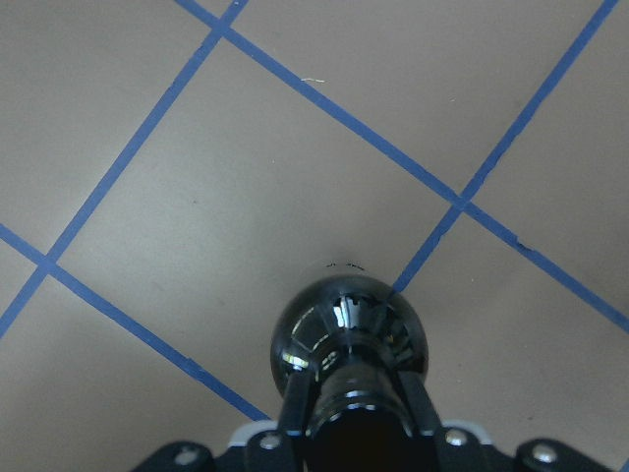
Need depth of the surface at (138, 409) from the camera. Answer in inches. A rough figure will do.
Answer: Approx. 15 in
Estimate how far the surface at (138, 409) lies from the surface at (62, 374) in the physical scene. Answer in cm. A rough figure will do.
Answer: Approx. 7 cm
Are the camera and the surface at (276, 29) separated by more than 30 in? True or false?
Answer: False
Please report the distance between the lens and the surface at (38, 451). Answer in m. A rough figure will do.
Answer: Approx. 0.37 m
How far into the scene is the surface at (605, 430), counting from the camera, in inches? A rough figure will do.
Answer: Approx. 15 in
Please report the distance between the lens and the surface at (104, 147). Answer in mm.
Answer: Approx. 370 mm
